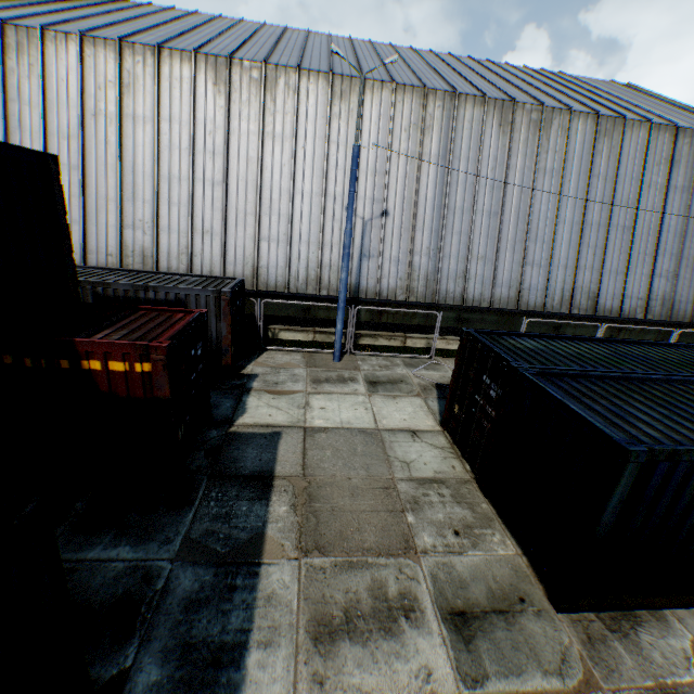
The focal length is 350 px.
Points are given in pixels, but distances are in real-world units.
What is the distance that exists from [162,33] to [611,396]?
76.6 feet

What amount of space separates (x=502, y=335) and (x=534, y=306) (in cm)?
1015

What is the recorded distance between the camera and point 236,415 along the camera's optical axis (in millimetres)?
9688

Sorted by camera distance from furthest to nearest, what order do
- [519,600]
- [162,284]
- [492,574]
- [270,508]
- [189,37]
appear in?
[189,37], [162,284], [270,508], [492,574], [519,600]

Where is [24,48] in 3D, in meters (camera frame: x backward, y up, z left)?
(-13.89, 11.96, 12.91)

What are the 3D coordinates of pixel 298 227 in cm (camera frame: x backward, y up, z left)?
(-1593, 550, 222)

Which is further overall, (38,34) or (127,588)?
(38,34)

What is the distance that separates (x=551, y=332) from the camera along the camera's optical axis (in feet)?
59.8

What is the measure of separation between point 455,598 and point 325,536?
2.31 meters

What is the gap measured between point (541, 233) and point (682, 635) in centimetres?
1633

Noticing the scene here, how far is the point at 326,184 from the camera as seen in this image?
1584 cm

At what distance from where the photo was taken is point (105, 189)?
48.7 feet

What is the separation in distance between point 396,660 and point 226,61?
20066mm

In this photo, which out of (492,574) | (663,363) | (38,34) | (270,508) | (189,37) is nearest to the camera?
(492,574)

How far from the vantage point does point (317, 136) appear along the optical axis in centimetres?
1554

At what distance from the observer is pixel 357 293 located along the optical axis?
54.5ft

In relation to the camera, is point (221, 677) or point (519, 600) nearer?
point (221, 677)

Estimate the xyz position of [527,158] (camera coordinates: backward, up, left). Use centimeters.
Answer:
(-1673, 907, -871)

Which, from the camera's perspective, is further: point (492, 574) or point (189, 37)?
point (189, 37)

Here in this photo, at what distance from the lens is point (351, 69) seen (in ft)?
54.0

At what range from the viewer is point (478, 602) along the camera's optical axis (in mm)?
5410

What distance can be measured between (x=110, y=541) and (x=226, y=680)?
3.04 metres

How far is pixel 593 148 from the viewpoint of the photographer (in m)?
17.0
